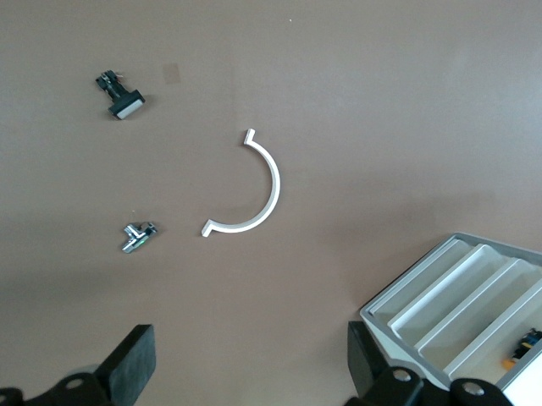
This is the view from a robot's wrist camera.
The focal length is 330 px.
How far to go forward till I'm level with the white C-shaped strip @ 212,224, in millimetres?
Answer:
Measured along the approach axis, the fingertips are short of the white C-shaped strip @ 212,224 by 384mm.
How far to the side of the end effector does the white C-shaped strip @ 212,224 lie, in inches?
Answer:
Centering the tool tip on the white C-shaped strip @ 212,224 calls for a sideways translation of 3.7in to the left.
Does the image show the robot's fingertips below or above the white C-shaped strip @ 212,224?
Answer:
In the image, the robot's fingertips are below the white C-shaped strip @ 212,224.
